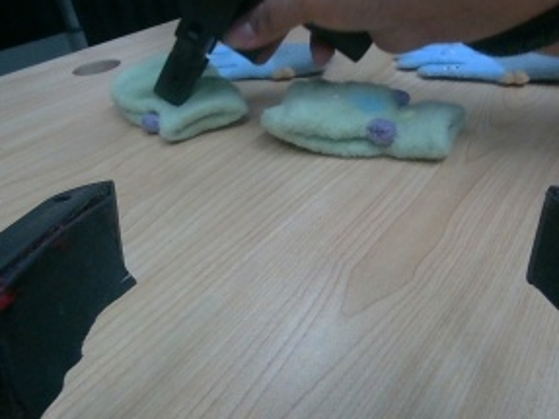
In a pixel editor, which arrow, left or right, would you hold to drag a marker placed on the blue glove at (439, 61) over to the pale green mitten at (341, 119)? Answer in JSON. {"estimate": "left"}
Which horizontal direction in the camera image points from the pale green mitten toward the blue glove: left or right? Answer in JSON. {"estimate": "right"}
